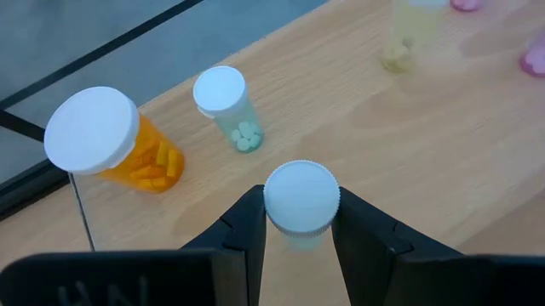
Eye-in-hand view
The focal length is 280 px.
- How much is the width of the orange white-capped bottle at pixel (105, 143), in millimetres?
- Roughly 45 mm.
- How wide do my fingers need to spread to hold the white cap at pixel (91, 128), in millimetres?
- Maybe 45 mm.
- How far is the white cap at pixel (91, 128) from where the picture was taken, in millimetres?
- Depth: 131 mm.
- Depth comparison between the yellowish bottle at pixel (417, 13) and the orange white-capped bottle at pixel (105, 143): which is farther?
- The farther one is the yellowish bottle.
